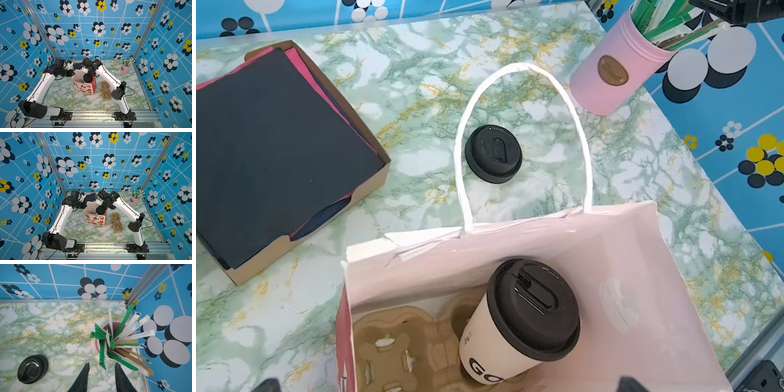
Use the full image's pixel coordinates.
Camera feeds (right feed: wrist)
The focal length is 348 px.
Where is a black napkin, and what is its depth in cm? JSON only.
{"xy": [250, 154], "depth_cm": 36.1}
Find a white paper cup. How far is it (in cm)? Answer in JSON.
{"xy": [509, 339], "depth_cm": 25.9}
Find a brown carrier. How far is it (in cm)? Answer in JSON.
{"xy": [396, 375], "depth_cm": 33.5}
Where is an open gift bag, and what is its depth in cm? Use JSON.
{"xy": [643, 284], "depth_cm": 27.4}
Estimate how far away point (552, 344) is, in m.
0.257
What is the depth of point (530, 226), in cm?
22.9
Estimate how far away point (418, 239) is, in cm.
19.7
